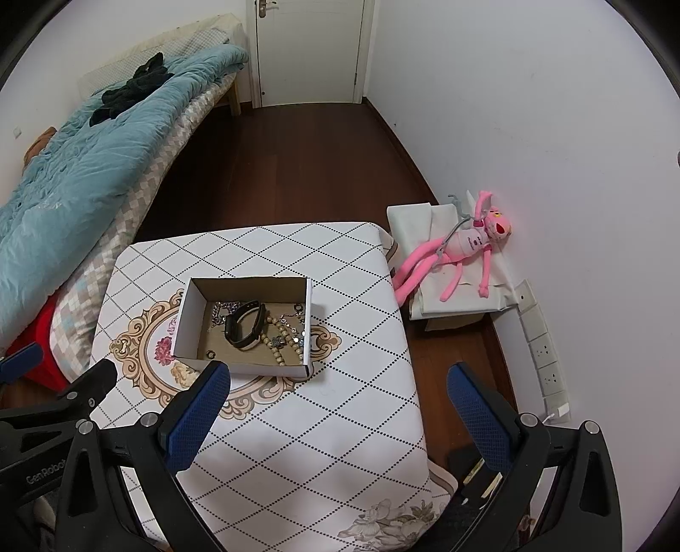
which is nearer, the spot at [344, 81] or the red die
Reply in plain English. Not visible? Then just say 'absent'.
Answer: absent
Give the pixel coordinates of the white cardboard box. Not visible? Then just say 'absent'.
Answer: [187, 316]
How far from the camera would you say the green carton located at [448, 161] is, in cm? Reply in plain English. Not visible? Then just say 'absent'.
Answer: absent
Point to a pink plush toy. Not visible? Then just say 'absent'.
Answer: [461, 251]
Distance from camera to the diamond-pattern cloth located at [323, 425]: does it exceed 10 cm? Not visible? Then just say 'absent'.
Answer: Yes.
